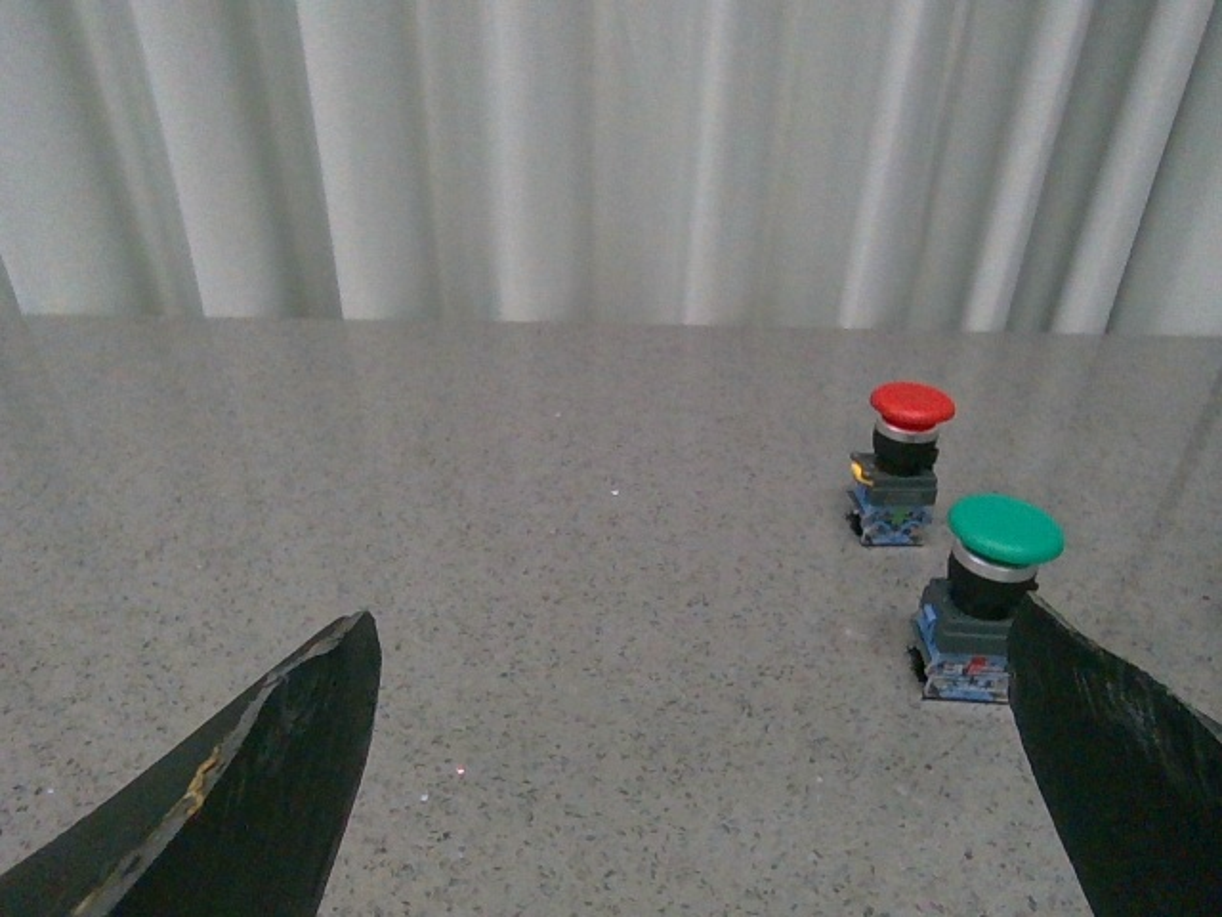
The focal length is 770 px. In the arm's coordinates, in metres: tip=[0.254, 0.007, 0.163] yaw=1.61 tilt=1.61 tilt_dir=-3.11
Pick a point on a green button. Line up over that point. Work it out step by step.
Green button: at (1003, 530)
Going straight down, the gripper lands: below the picture
Gap right in the picture ≈ 0.129 m
Gap up in the picture ≈ 0.140 m
Picture right, in the arm's axes = (cos(yaw), sin(yaw)) = (cos(1.61), sin(1.61)) = (-0.039, 0.999)
Picture up, in the arm's axes = (-sin(yaw), cos(yaw)) = (-0.999, -0.039)
Move = gap right * picture right + gap up * picture up = 0.129 * (-0.039, 0.999) + 0.140 * (-0.999, -0.039) = (-0.145, 0.123) m
New position = tip + move = (0.254, 0.007) + (-0.145, 0.123) = (0.109, 0.130) m
Distance to move = sqrt((-0.145)^2 + 0.123^2) = 0.190 m
Lined up before moving (within 0.02 m)? 0.190 >= 0.02, so no
